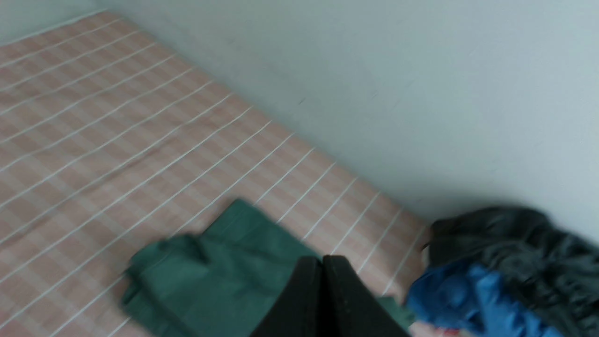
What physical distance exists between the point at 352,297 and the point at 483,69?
0.503 m

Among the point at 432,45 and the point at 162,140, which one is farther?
the point at 162,140

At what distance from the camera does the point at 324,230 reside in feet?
2.370

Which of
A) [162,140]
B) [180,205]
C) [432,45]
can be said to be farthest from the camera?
[162,140]

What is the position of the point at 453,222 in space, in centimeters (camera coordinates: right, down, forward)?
(22.8, 7.2, 66.9)

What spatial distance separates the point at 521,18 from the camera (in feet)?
1.502

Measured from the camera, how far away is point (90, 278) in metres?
0.564

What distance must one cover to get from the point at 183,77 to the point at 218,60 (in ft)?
0.319

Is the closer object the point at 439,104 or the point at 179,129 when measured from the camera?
the point at 439,104

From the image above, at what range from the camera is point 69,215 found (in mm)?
612

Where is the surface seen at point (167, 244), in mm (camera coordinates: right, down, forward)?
(-205, 99, 620)

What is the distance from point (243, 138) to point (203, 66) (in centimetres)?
18.1

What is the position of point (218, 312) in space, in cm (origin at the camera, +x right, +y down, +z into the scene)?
(-12.1, 18.4, 57.2)

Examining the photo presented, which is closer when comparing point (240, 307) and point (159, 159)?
point (240, 307)

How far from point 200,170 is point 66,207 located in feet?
0.675

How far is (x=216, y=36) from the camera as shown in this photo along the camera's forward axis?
2.563 ft

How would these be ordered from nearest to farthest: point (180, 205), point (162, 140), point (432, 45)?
point (432, 45)
point (180, 205)
point (162, 140)

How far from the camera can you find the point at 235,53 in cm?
77.9

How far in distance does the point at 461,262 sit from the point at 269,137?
16.38 inches

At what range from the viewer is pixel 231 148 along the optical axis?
0.779 meters

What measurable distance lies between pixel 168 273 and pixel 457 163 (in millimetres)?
450

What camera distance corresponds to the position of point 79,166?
0.667 meters

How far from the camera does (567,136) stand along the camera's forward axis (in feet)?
1.694
